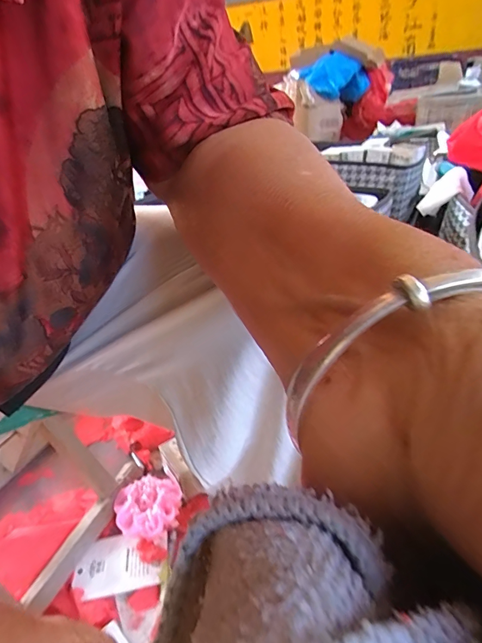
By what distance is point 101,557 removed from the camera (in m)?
0.53

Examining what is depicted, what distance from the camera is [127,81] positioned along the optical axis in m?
0.18

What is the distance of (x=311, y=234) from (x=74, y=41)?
0.12 m

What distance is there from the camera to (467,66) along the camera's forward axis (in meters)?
2.27

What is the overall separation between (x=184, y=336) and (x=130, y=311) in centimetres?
4.5

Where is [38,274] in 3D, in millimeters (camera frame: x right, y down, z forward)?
(-100, -23, 195)

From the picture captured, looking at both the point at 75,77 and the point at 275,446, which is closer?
the point at 75,77

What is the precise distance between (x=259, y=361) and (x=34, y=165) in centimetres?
15.2

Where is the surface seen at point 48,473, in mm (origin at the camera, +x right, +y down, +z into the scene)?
(-322, 254, 658)

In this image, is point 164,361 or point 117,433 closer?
point 164,361

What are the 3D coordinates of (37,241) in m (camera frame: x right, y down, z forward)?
(-0.097, -0.038, 0.188)

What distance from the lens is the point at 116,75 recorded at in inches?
7.09

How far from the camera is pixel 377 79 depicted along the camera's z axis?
7.927 ft

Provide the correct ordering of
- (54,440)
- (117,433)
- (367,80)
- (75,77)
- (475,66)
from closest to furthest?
(75,77) < (54,440) < (117,433) < (475,66) < (367,80)

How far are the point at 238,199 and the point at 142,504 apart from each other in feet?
1.70

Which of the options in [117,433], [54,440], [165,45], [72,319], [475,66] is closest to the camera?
[165,45]

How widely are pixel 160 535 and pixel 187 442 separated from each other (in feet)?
1.12

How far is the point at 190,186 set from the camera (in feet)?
0.68

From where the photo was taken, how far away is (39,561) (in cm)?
52.6

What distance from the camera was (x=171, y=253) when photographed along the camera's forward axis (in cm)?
25.8

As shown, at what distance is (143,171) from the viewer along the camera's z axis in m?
0.24

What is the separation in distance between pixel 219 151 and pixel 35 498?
2.129 ft

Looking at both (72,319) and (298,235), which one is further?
(72,319)
